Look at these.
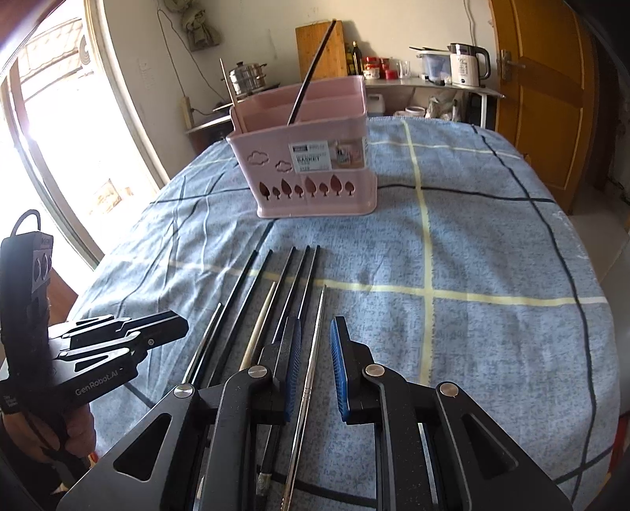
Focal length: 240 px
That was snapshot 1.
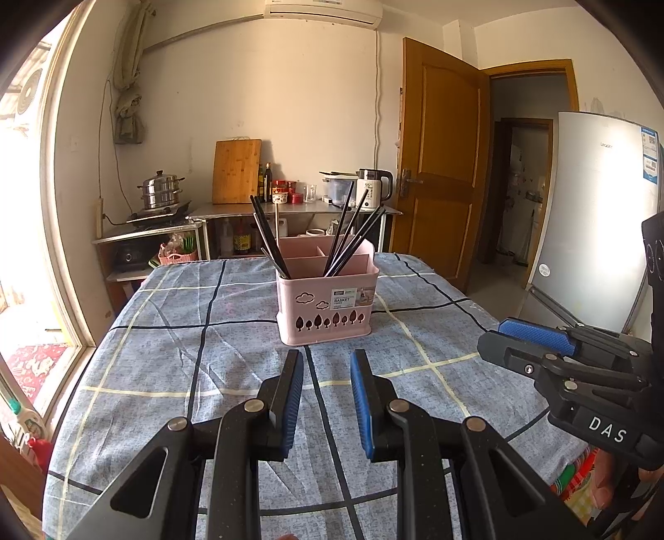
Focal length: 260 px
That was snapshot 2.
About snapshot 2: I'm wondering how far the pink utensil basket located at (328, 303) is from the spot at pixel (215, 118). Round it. 167 centimeters
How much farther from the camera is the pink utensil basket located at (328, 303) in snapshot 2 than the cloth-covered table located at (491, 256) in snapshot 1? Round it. 19 centimeters
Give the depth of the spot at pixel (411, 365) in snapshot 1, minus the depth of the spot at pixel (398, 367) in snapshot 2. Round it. -20 centimeters
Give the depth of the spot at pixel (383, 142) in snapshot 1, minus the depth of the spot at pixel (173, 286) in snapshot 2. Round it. -14 centimeters
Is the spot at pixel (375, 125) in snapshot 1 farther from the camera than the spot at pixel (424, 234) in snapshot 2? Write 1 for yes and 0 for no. 0
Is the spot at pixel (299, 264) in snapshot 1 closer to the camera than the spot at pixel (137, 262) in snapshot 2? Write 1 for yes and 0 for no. 1
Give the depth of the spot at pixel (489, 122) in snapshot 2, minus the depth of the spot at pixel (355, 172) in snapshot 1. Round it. 109 centimeters
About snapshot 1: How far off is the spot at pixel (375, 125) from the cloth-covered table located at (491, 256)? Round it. 39 centimeters
